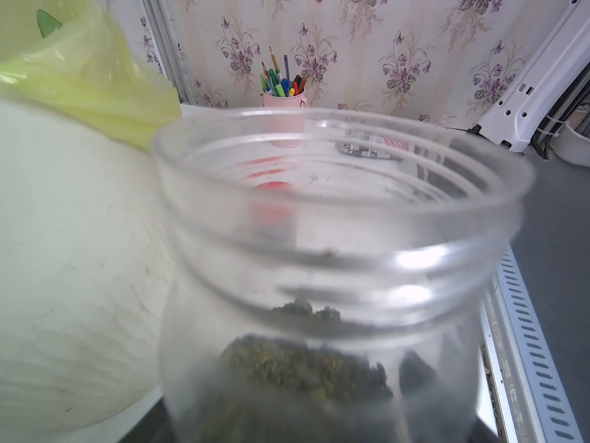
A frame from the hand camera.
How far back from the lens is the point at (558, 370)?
That's 11.6 inches.
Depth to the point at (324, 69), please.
Maybe 25.9 inches.
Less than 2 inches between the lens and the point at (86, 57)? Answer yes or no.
No
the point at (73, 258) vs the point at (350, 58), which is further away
Looks like the point at (350, 58).
